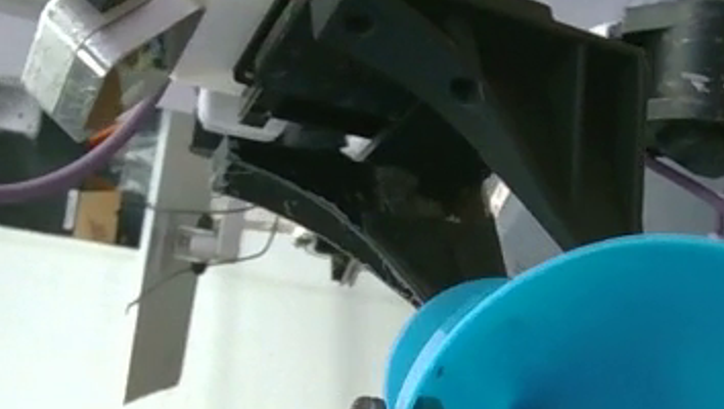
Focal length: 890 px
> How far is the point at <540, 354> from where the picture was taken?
15 cm
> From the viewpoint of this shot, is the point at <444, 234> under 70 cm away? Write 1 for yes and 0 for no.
1
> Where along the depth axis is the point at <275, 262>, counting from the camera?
310 cm
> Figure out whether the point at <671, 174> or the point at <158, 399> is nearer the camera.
the point at <671, 174>
